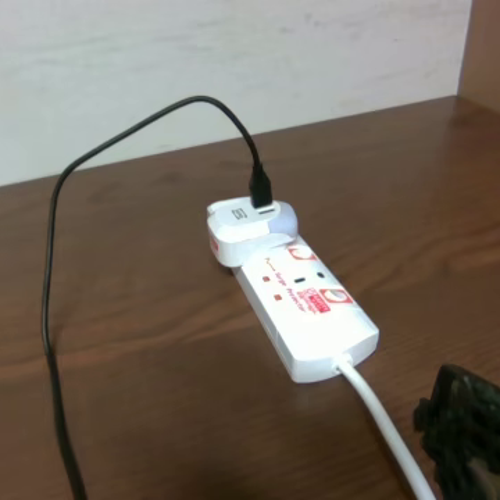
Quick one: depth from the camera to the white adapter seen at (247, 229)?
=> 346 mm
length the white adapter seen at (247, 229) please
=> 69 mm
